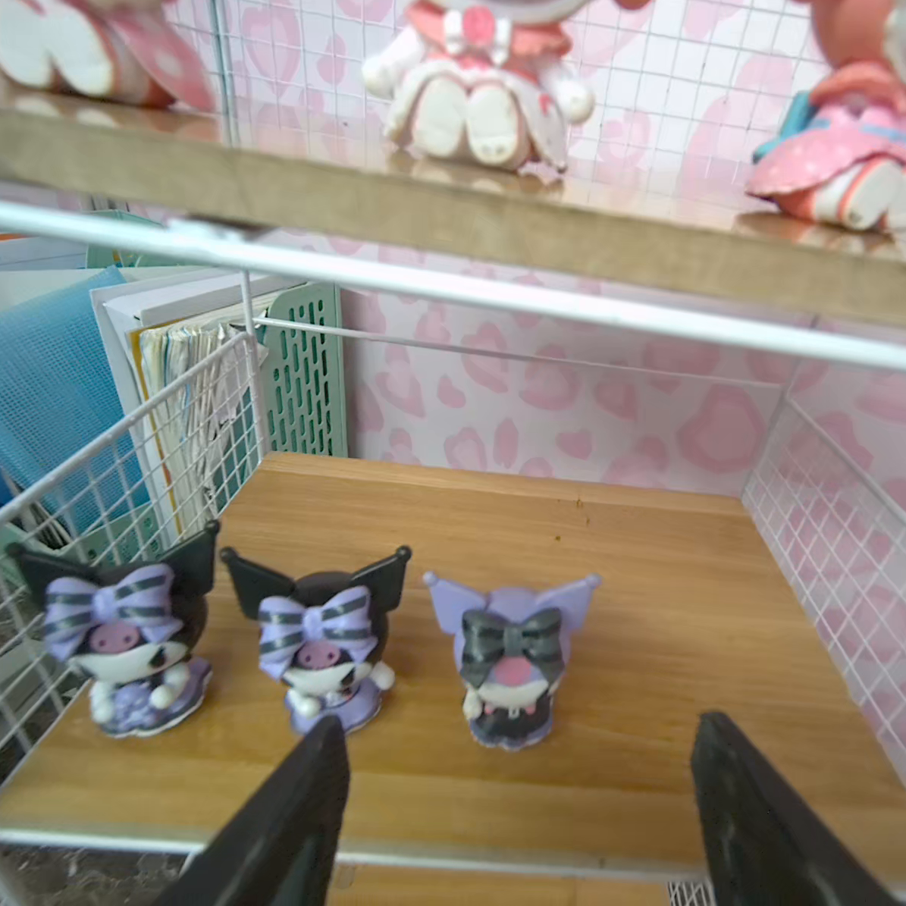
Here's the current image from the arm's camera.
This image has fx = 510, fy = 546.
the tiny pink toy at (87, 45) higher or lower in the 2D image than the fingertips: higher
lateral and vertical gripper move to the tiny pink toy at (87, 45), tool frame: left: 7 cm, up: 11 cm
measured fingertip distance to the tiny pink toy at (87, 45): 14 cm
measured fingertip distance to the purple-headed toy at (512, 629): 5 cm
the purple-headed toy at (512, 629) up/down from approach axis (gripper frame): down: 2 cm
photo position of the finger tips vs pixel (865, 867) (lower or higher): higher
